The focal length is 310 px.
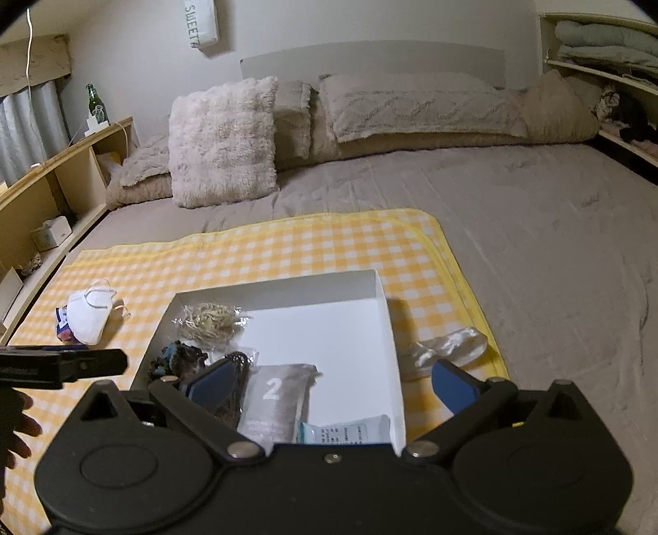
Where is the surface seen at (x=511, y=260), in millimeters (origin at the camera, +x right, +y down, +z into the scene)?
(295, -44, 459)

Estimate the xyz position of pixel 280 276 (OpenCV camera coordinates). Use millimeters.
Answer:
(-96, -16, 510)

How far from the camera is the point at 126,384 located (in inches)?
14.32

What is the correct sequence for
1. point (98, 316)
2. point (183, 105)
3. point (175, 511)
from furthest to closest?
1. point (183, 105)
2. point (98, 316)
3. point (175, 511)

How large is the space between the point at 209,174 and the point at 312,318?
22.53 inches

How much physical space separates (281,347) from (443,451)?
0.351 meters

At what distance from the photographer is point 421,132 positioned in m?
0.848

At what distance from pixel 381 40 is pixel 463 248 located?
3.335ft

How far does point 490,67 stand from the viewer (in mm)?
978

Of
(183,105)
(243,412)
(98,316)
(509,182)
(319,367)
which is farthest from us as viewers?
(183,105)

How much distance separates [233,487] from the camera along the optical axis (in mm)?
45

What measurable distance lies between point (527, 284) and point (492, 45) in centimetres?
124.0

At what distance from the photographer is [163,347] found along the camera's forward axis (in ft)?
1.192

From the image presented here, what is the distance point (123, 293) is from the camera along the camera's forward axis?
541mm

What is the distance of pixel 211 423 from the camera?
2.54 inches

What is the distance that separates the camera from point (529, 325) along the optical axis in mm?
355

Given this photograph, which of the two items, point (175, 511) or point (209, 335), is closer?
point (175, 511)

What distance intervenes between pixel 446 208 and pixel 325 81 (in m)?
0.764

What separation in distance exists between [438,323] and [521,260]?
214 millimetres

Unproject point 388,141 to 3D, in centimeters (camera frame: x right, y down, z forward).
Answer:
(16.0, -45.0, 87.3)

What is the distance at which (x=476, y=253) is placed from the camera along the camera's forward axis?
488 millimetres

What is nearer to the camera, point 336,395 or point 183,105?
point 336,395

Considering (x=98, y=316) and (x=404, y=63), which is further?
(x=404, y=63)
